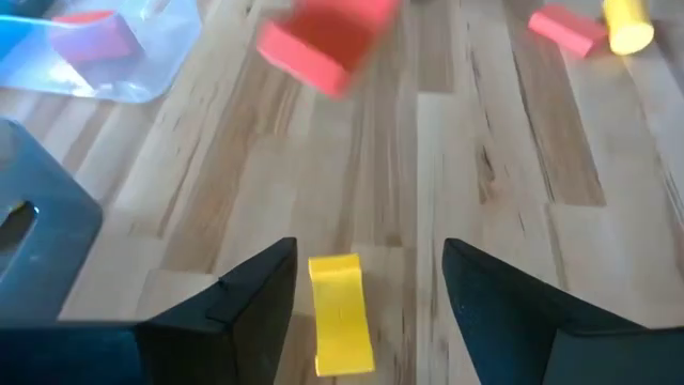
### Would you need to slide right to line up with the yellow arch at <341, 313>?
No

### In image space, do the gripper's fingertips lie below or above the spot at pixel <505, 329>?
Above

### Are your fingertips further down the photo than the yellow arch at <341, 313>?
No

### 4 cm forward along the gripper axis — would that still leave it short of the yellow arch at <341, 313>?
Yes

